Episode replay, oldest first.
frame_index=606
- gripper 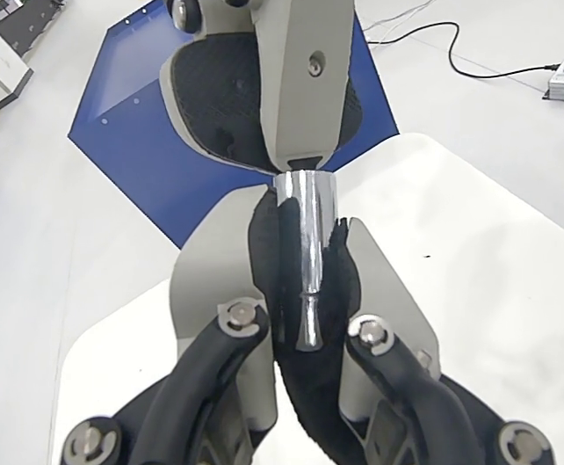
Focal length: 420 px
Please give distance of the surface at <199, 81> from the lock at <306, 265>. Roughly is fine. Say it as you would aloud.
Two inches
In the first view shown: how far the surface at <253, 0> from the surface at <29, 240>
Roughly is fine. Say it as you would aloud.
One hundred nine inches
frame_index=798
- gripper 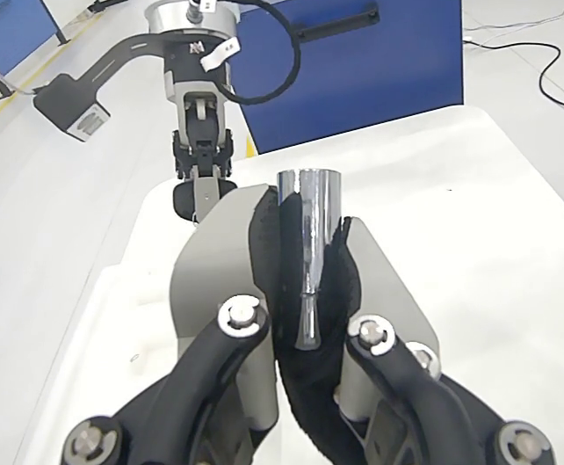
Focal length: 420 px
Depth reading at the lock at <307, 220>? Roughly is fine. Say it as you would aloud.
Five inches
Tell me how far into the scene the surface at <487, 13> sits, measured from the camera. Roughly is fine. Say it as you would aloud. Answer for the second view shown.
Ninety-six inches
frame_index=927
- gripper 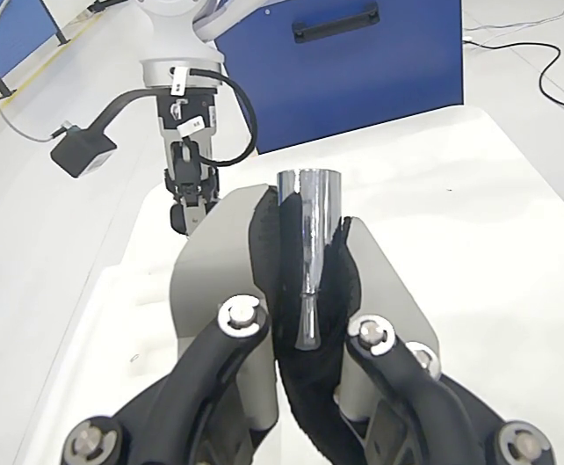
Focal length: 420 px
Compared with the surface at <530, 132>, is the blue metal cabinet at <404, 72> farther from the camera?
No
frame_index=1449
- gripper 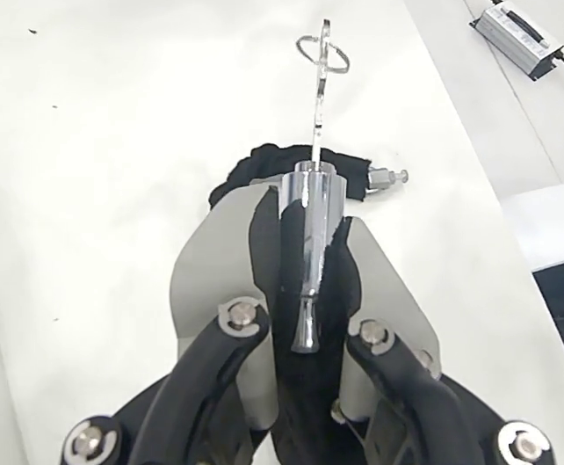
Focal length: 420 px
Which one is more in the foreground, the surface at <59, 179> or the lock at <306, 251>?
The lock at <306, 251>
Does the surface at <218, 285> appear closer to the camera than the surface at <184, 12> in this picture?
Yes
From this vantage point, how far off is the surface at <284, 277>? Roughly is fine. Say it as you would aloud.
Five inches
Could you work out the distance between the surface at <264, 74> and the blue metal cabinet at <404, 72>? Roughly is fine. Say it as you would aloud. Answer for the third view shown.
Ten inches
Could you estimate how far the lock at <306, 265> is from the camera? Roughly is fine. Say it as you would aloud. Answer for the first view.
Four inches
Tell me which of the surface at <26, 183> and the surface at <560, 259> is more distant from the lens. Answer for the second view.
The surface at <26, 183>
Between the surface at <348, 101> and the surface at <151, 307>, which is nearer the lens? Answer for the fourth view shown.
The surface at <151, 307>
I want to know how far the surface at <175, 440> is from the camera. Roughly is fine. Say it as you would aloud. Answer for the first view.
Three inches
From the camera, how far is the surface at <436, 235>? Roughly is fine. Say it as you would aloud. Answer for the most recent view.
Twelve inches
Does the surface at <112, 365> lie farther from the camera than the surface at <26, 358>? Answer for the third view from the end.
No
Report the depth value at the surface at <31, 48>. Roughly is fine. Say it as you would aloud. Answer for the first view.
Two hundred sixty-two inches
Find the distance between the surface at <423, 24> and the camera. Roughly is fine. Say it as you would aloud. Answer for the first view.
Eighty-two inches
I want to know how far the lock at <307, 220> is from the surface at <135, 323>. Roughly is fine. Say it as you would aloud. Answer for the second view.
Seventeen inches
